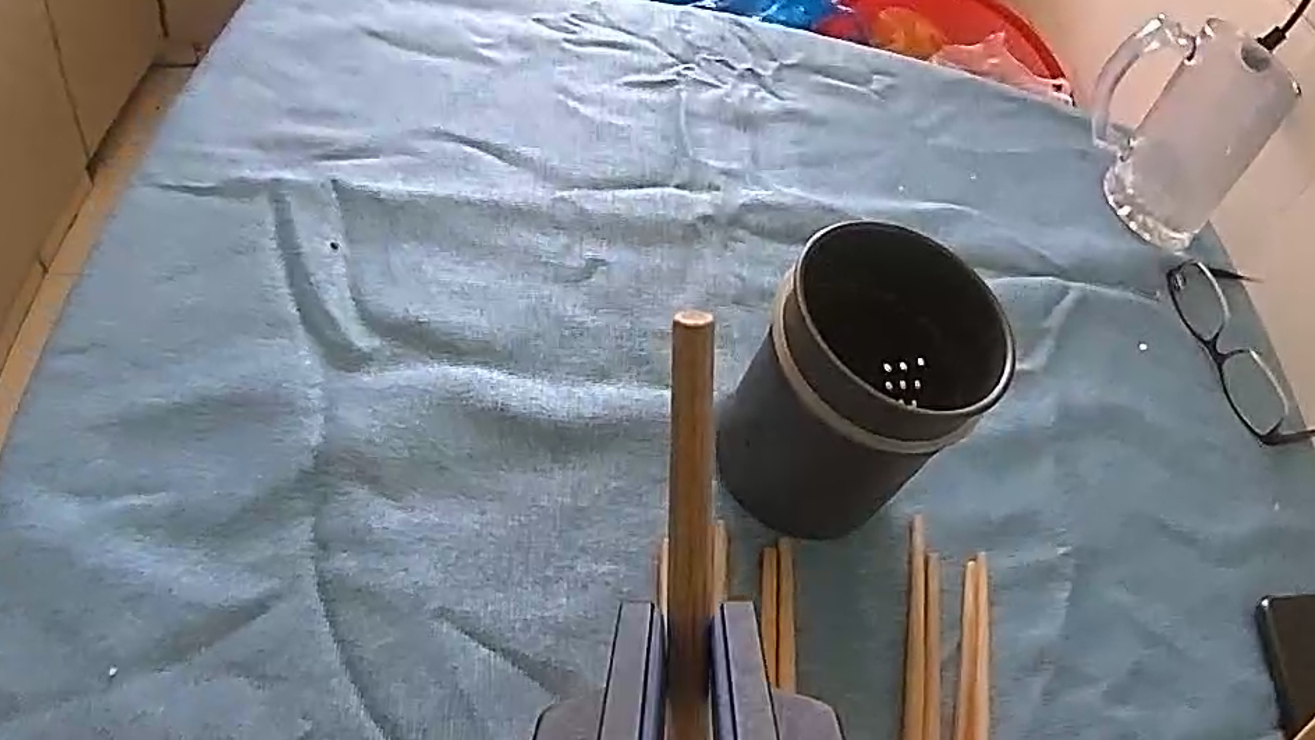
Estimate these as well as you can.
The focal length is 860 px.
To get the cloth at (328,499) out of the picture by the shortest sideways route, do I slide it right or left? left
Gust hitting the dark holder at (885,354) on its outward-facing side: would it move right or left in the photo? left
